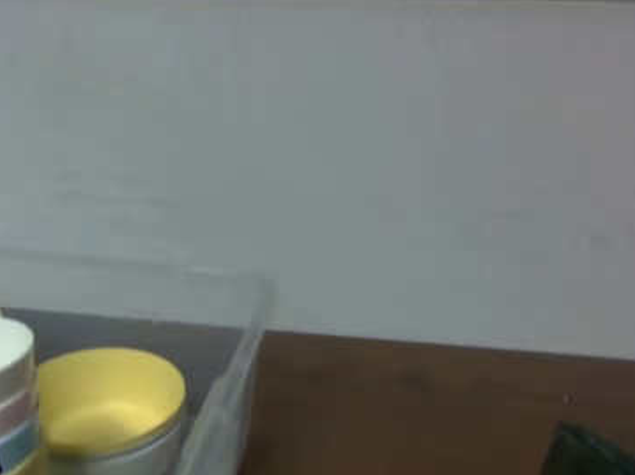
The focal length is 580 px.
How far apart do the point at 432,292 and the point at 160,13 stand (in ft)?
1.302

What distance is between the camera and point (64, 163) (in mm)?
593

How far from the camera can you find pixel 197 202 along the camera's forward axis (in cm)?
60.1

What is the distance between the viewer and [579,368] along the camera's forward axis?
2.030 feet

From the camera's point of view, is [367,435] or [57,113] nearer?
[367,435]

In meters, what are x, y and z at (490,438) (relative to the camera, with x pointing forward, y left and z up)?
(0.488, -0.143, -0.168)

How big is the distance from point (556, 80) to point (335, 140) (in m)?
0.212

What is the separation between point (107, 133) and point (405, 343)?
1.295 ft

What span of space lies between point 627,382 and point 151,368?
1.540 feet

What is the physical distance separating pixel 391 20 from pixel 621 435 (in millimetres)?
418

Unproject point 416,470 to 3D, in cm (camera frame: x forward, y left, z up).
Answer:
(43.9, -7.4, -17.7)

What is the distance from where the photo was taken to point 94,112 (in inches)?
22.68

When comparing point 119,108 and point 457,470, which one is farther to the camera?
point 119,108

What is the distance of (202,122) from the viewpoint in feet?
1.890

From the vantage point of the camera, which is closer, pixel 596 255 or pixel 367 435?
pixel 367 435

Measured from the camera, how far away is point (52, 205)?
0.607 m

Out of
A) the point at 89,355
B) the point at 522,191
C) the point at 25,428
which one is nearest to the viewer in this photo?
the point at 25,428

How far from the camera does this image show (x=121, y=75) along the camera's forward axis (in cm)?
56.5

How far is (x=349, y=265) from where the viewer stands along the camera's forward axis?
24.39 inches

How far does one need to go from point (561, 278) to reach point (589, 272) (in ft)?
0.091

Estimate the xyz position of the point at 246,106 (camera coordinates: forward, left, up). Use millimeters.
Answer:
(571, 72, 130)

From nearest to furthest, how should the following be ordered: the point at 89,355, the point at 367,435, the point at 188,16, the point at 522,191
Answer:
the point at 89,355 < the point at 367,435 < the point at 188,16 < the point at 522,191

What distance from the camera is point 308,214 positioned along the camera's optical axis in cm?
60.1
